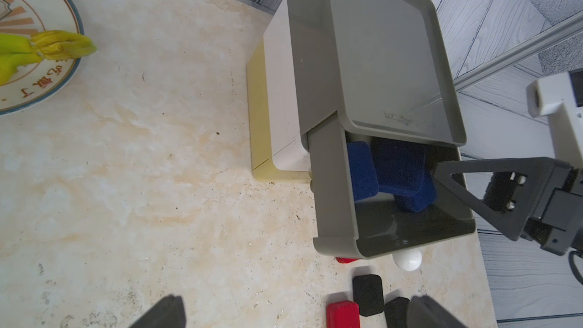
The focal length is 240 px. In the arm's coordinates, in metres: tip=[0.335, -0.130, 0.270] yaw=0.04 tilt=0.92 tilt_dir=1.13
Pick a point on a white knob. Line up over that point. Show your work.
White knob: at (410, 264)
Spot straight below the gripper: (183, 267)
Error right in the image ≈ 0.189 m
Error up in the image ≈ 0.005 m
Image right, in the arm's axes = (cos(yaw), sin(yaw)) = (cos(0.04), sin(0.04)) = (0.999, 0.040)
Image up, in the arm's axes = (-sin(yaw), cos(yaw)) = (-0.040, 0.999)
Move = error right * image right + error up * image up = 0.189 * (0.999, 0.040) + 0.005 * (-0.040, 0.999) = (0.189, 0.013) m
New position = tip + move = (0.335, -0.130) + (0.189, 0.013) = (0.524, -0.117) m
Length of the move = sqrt(0.189^2 + 0.013^2) = 0.189 m
Lined up already (within 0.02 m)? 0.189 >= 0.02, so no
